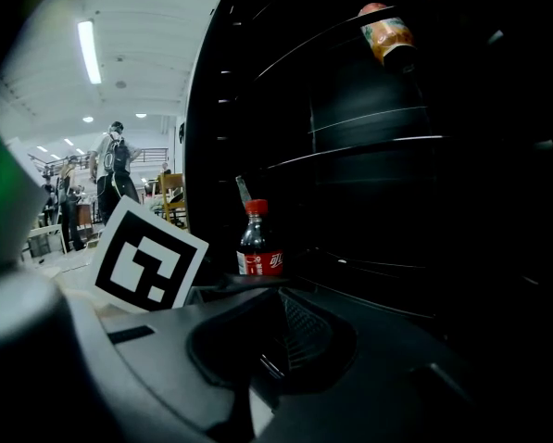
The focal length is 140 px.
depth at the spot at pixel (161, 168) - 425.6 cm.
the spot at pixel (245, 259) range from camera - 15.9 cm.
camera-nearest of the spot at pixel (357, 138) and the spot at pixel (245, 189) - The spot at pixel (245, 189).
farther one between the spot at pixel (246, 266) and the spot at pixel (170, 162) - The spot at pixel (170, 162).
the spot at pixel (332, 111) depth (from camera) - 28.5 cm.
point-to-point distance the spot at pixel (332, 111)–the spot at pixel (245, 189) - 30.2 cm.
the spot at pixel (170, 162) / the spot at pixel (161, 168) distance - 44.5 cm.
